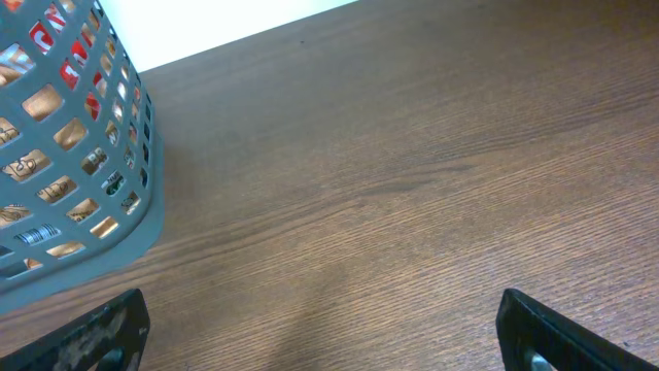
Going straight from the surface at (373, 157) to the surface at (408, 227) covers 8.4 cm.
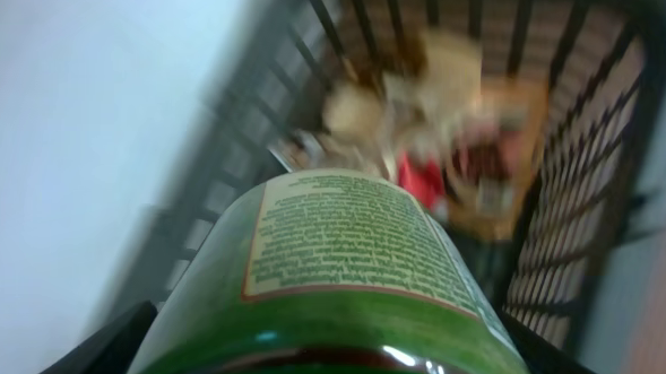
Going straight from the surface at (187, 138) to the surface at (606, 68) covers 44.5 cm.
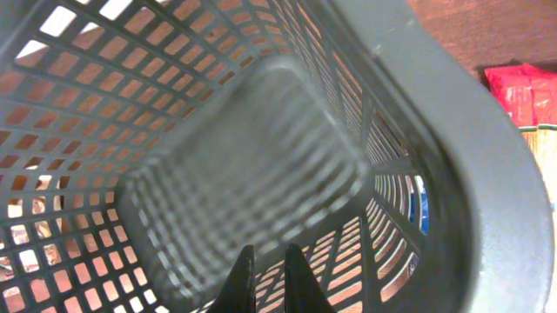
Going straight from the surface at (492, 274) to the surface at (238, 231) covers 33.4 cm.
